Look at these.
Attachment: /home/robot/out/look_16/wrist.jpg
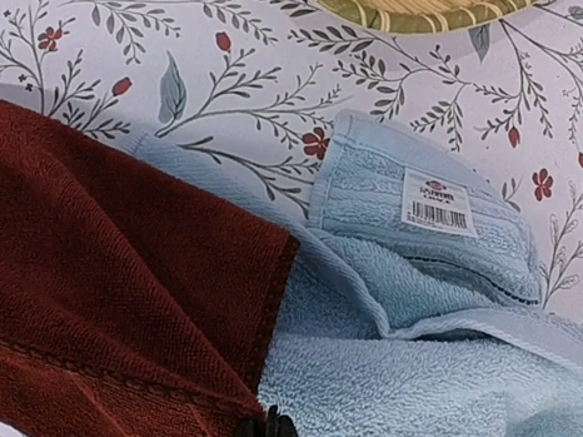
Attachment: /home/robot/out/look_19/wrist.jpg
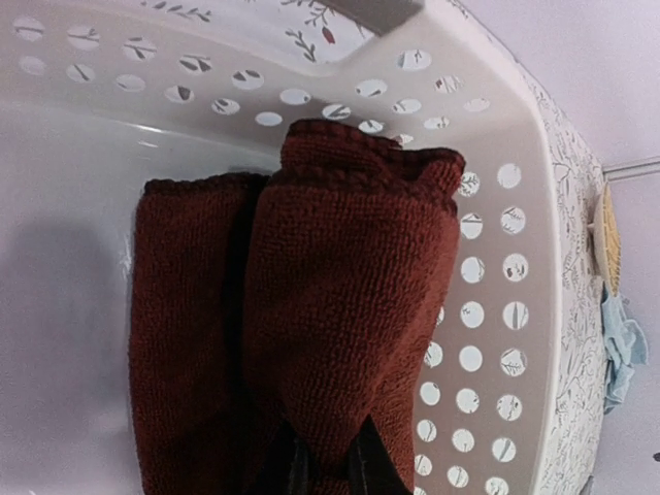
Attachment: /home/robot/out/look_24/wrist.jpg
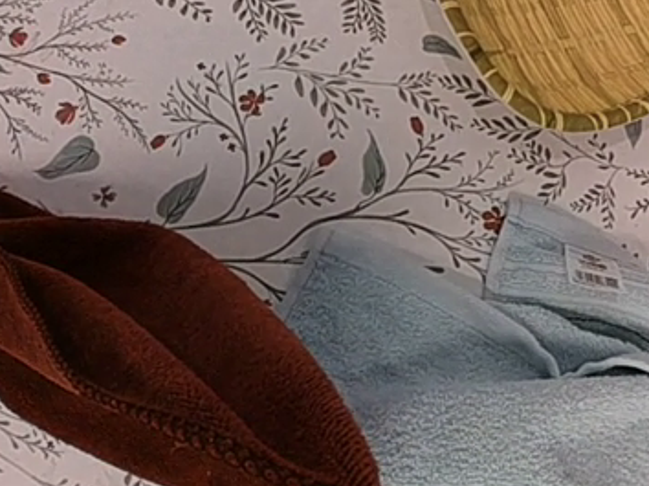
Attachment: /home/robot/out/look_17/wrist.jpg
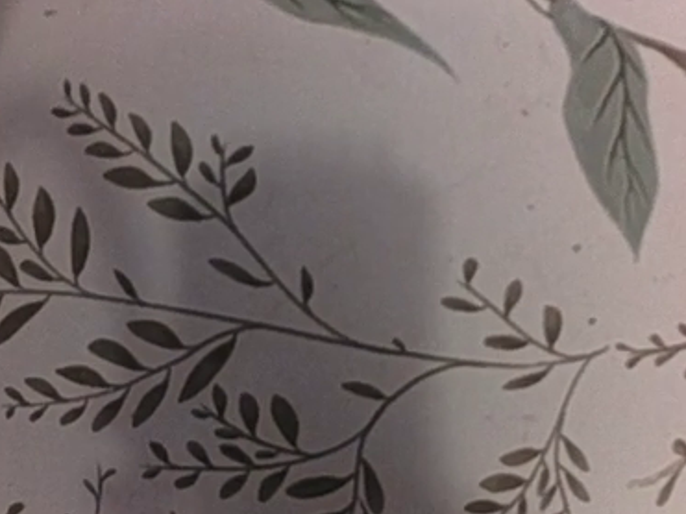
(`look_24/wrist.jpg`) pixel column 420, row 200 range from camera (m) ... 0.311
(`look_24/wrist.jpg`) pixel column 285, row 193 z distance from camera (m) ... 0.304
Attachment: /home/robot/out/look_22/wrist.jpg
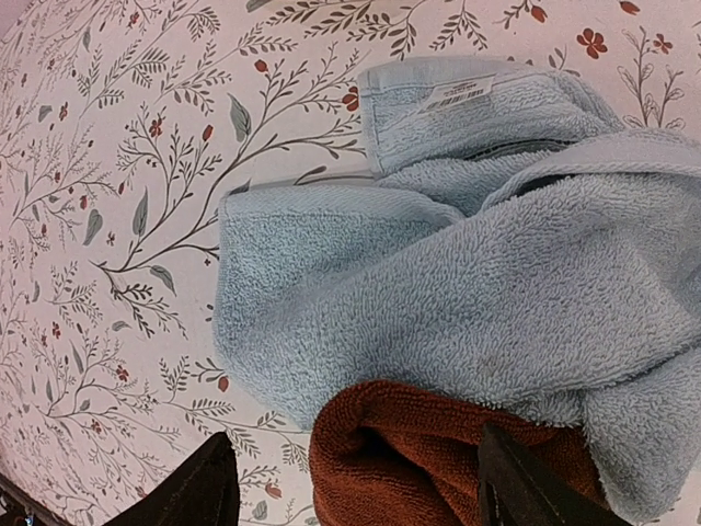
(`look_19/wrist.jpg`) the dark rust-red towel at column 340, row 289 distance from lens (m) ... 0.071
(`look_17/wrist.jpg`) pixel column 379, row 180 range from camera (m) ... 0.090
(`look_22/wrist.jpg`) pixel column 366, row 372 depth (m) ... 0.114
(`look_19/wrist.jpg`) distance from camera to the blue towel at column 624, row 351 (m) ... 0.487
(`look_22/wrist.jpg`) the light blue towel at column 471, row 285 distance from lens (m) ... 0.106
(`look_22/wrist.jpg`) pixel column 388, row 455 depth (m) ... 0.103
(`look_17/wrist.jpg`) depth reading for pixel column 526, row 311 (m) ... 0.089
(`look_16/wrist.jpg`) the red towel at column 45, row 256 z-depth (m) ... 0.132
